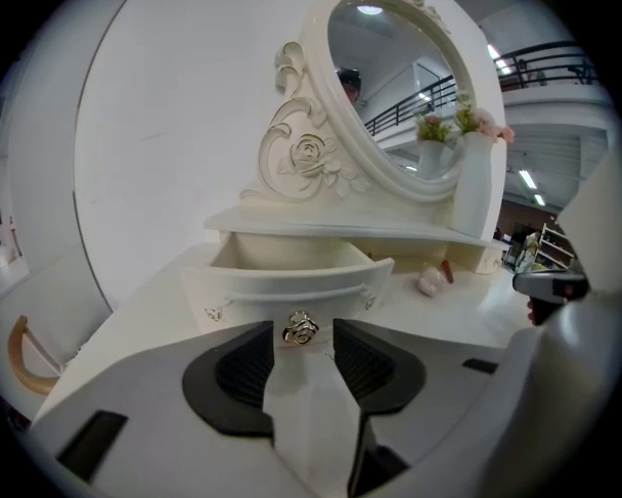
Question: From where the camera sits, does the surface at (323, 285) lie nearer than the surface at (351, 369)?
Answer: nope

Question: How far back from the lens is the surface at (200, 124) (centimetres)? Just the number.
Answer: 19.9

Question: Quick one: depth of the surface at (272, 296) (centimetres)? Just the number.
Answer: 9.5

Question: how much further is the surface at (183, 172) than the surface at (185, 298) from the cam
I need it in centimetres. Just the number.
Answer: 7.5

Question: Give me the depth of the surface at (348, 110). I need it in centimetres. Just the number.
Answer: 21.0

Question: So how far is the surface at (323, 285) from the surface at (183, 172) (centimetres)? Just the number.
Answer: 33.0

